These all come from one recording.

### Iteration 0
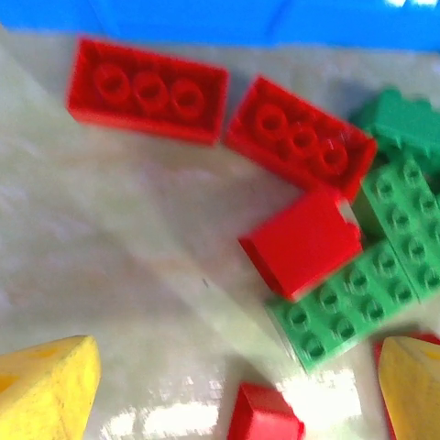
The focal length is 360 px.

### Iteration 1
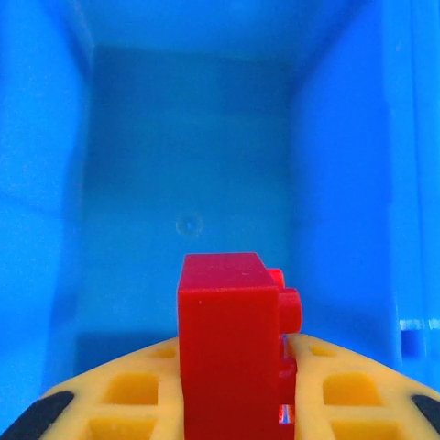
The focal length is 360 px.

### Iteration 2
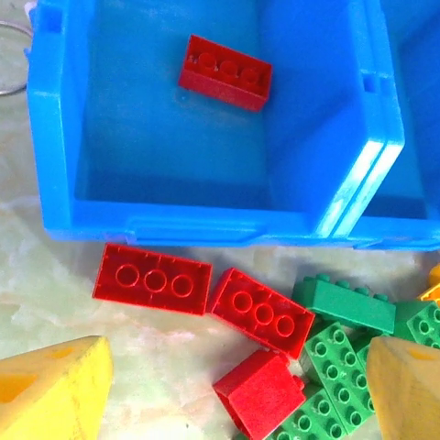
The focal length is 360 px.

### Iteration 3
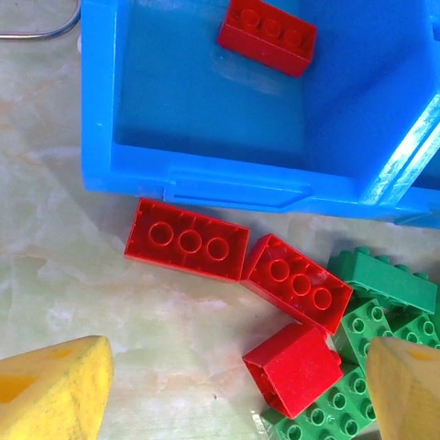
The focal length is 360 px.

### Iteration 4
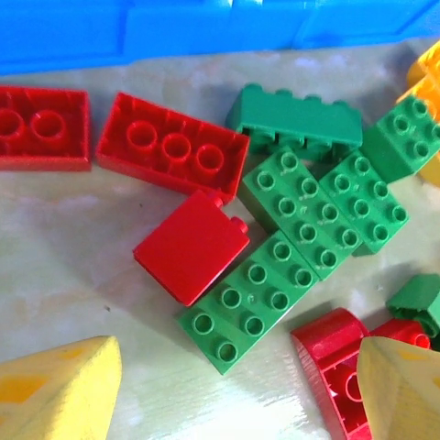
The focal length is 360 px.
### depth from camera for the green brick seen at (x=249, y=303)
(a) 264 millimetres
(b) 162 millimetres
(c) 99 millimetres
b

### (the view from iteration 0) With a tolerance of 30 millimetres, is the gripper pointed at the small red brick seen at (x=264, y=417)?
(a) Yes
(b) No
b

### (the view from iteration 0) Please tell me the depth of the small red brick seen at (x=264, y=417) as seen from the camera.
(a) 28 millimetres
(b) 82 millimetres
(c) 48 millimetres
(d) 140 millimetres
d

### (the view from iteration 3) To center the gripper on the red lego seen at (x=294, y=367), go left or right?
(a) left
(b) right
b

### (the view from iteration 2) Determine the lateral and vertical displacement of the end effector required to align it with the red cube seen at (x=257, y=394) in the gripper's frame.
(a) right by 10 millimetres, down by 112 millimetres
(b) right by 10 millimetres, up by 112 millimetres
a

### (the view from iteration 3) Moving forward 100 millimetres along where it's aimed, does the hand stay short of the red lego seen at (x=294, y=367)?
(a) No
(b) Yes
a

